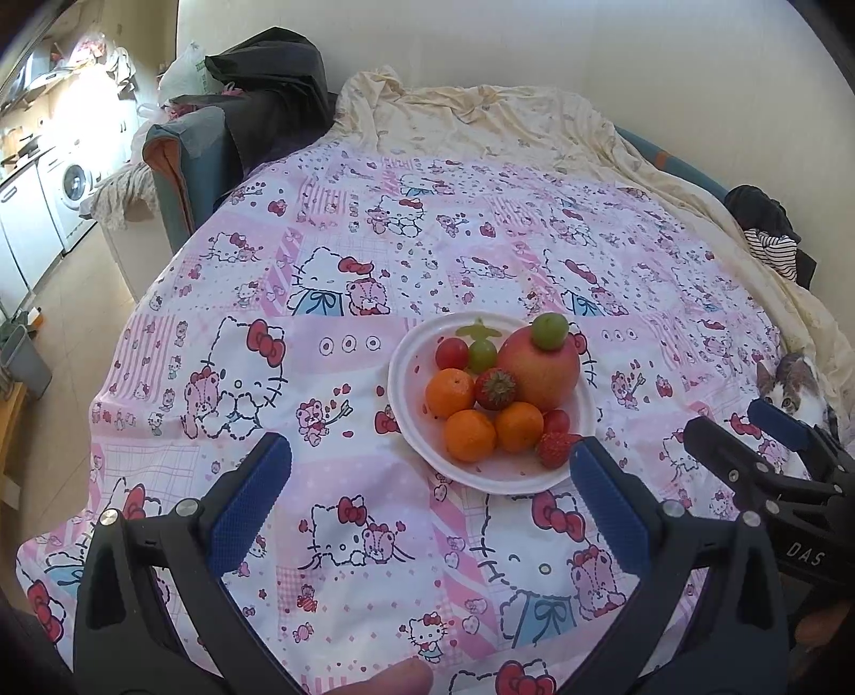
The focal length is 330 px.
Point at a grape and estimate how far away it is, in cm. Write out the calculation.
Position in the image: (551, 329)
Edge pixels: (550, 312), (550, 352)
Size in pixels = 352 - 312 = 40 px
Real size ≈ 3.2 cm
Distance = focal length * real size / size in pixels = 330 * 3.2 / 40 = 26.4 cm
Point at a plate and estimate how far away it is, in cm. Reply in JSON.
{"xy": [405, 384], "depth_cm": 28.4}
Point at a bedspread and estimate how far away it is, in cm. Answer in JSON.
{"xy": [343, 277], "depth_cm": 36.3}
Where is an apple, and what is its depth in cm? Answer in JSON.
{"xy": [538, 374], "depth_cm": 25.9}
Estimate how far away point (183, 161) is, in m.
0.306
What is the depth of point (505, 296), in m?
0.387
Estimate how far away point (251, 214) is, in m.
0.371
